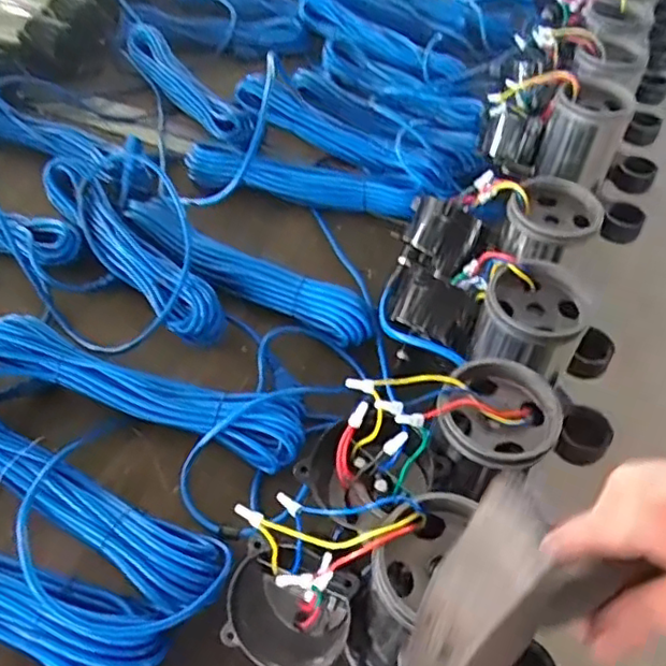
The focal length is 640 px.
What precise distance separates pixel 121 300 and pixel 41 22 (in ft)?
2.10

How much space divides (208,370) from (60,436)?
0.17m

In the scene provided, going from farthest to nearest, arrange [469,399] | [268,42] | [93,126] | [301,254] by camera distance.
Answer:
[268,42] > [93,126] > [301,254] > [469,399]

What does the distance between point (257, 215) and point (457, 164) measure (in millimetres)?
301

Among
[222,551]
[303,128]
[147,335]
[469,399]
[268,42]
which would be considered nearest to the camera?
[469,399]

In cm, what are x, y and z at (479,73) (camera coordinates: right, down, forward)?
(23.1, -40.8, 100.2)

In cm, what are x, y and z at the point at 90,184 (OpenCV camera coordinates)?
(-31.8, -19.5, 83.7)

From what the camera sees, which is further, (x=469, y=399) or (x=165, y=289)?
(x=165, y=289)

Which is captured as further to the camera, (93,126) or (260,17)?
(260,17)

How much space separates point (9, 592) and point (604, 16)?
101.8 cm

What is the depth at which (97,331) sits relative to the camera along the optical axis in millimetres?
768

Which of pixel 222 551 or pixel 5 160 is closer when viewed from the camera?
pixel 222 551

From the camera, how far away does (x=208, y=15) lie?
1224 mm

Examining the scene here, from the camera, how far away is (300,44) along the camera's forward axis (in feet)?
3.69

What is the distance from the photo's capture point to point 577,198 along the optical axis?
65.9cm

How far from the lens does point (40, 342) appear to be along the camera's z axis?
2.150 feet

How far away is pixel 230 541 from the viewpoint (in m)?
0.58

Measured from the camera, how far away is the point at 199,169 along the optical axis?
0.92 meters

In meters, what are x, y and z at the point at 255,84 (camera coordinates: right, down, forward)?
(-0.117, -0.373, 0.956)

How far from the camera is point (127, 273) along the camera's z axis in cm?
77.3

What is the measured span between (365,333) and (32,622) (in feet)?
1.38

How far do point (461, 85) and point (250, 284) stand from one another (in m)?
0.52

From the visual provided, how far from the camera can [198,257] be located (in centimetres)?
77.2
